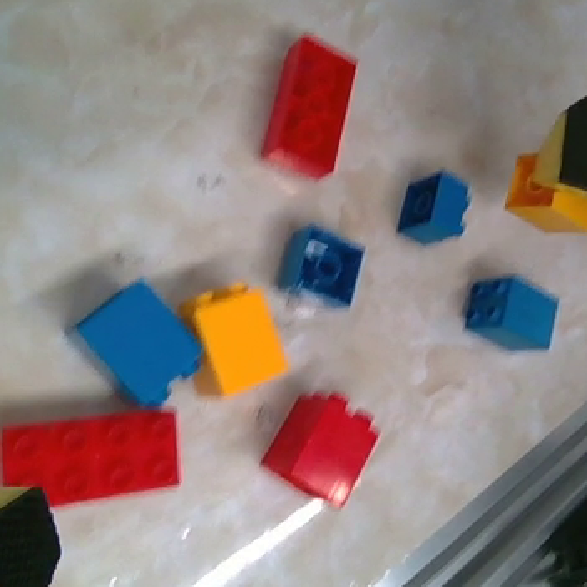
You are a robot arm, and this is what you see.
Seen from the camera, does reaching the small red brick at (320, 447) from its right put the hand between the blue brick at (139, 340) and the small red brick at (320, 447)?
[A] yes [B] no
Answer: [B]
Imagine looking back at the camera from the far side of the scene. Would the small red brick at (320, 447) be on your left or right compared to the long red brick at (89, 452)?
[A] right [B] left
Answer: [B]
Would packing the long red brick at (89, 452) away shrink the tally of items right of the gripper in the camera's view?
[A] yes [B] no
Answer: [B]
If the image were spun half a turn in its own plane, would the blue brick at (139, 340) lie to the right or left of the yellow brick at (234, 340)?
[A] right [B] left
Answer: [A]
